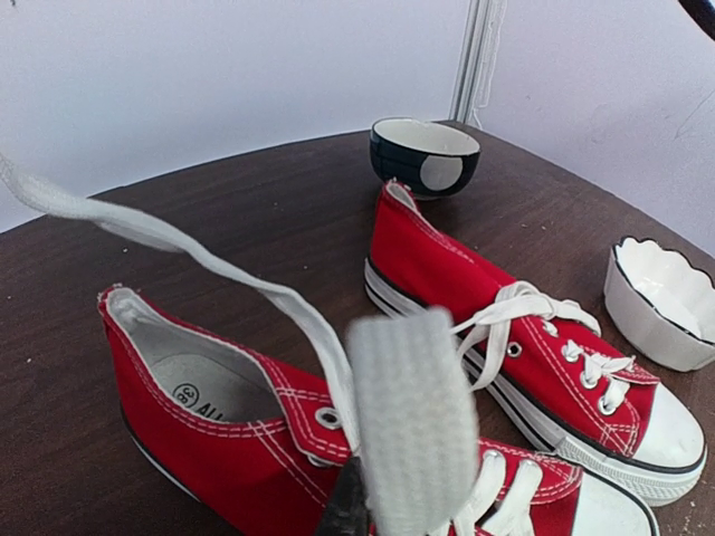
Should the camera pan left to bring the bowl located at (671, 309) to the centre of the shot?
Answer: no
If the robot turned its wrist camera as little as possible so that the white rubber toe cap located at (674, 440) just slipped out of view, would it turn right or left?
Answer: left
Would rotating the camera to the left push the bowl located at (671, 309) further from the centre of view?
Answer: yes
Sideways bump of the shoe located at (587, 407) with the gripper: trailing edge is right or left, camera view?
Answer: left
